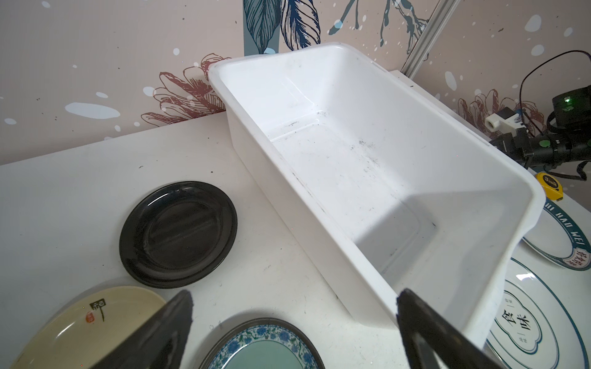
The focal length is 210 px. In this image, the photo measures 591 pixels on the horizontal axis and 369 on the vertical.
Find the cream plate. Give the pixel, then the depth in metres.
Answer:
[79, 323], 0.230 metres

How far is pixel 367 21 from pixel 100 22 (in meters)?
0.573

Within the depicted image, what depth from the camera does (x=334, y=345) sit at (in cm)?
26.5

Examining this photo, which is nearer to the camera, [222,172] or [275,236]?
[275,236]

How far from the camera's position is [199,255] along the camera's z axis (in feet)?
0.958

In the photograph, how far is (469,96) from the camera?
26.61 inches

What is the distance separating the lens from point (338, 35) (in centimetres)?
53.8

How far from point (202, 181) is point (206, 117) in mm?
160

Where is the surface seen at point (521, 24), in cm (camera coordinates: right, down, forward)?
(58.8, -37.5, 53.4)

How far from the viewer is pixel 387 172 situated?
447 millimetres

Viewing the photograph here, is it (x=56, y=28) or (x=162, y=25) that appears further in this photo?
(x=162, y=25)

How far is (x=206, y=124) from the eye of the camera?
0.442 m

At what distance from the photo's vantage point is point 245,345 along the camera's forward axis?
0.244 m

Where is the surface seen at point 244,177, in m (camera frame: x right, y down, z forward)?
(-0.091, -0.004, 0.384)

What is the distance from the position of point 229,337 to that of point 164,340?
201mm

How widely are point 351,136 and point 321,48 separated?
186 millimetres

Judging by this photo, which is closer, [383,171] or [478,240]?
[478,240]

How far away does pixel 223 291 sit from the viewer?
277 millimetres
